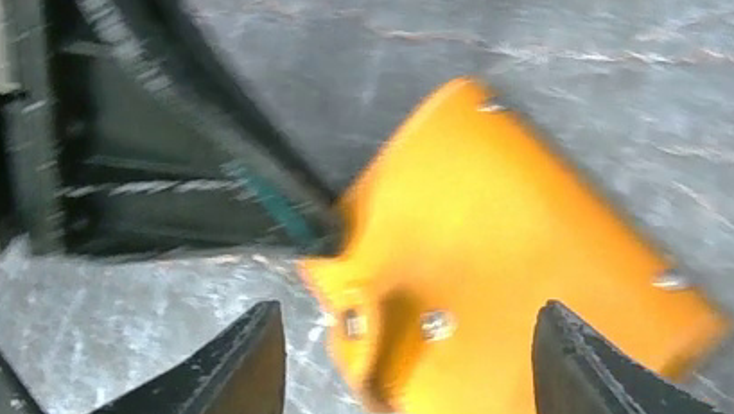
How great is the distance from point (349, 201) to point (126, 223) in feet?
0.212

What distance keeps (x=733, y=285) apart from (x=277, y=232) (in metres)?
0.124

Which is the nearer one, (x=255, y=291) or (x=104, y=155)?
(x=104, y=155)

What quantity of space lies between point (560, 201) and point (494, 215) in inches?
0.73

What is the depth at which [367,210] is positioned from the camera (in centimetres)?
23.3

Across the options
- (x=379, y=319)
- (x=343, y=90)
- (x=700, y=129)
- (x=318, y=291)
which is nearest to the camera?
(x=700, y=129)

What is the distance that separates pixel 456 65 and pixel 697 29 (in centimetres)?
7.4

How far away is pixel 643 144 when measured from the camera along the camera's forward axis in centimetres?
20.6

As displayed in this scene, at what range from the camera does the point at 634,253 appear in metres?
0.188

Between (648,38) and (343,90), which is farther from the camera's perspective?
(343,90)

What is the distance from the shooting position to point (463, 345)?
8.09 inches

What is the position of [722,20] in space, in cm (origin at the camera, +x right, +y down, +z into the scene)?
(9.5, -5.0, 20.2)

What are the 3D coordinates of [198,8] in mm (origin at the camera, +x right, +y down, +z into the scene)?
(-70, -83, 332)

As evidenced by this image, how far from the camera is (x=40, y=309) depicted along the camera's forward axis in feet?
1.138

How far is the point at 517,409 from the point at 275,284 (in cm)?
10.7

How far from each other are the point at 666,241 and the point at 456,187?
0.191ft

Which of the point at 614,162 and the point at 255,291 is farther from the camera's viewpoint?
the point at 255,291

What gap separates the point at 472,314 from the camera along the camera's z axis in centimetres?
20.6

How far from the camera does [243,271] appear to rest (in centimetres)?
28.0

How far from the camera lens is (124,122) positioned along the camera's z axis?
209mm

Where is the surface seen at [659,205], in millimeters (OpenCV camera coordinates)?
(77, 0, 199)

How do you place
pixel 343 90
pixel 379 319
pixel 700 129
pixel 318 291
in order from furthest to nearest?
pixel 343 90
pixel 318 291
pixel 379 319
pixel 700 129

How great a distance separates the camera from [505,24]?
0.791 ft
